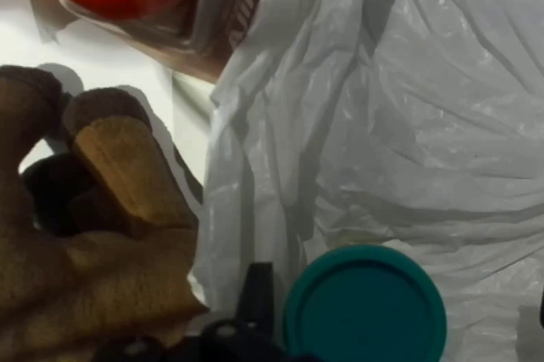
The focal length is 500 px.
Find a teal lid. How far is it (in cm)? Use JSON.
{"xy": [363, 312], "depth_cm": 16.5}
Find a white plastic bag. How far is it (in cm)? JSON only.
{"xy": [485, 114], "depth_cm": 19.8}
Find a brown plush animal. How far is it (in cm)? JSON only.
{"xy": [12, 291], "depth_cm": 13.8}
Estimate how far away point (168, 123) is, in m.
0.21
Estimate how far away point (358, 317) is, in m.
0.17
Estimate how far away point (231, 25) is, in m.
0.14
